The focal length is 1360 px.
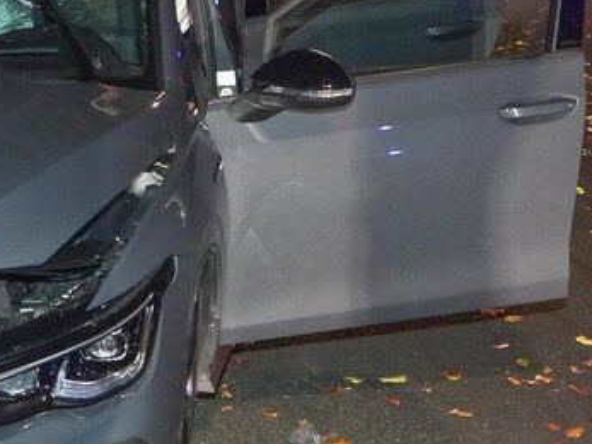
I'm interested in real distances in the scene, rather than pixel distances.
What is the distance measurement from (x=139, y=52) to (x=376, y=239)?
3.89 ft

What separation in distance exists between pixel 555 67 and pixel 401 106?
2.19ft

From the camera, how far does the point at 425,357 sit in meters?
5.92

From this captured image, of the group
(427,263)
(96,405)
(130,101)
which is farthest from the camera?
(427,263)

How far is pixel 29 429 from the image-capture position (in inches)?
119

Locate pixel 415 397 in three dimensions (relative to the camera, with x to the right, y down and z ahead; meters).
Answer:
(0.47, 0.70, 5.54)

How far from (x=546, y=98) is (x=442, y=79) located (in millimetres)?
426

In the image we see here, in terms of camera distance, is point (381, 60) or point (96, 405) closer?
point (96, 405)

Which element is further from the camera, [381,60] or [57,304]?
[381,60]

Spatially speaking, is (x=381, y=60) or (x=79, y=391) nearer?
(x=79, y=391)

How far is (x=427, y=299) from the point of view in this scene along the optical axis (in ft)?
16.8

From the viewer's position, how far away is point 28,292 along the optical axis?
11.0 feet

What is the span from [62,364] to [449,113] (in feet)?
7.51

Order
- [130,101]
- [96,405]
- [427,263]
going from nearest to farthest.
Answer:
[96,405]
[130,101]
[427,263]

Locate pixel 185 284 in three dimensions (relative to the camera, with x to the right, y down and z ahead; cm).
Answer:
(-30, 17, 366)

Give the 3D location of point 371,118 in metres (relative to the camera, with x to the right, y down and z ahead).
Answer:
(0.26, -0.37, 4.87)

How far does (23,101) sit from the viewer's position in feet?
12.3

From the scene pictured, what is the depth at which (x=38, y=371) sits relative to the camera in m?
3.13

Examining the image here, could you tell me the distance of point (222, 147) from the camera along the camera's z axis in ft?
15.1

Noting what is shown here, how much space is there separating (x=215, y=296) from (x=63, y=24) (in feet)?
3.35

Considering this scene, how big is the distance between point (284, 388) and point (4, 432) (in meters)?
2.59

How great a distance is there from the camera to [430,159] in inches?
197

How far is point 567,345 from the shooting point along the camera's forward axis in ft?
20.2
